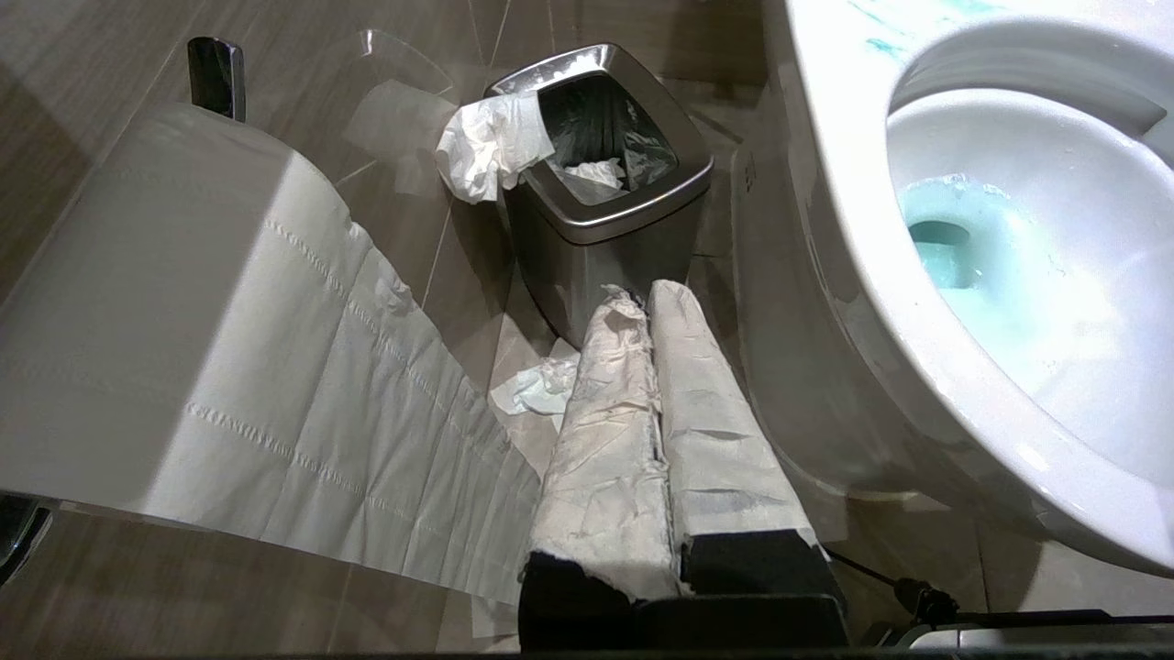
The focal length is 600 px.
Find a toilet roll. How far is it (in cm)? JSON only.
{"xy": [242, 400], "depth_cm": 15.0}
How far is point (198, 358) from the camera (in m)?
0.140
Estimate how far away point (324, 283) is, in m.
0.181
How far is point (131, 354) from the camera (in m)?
0.133
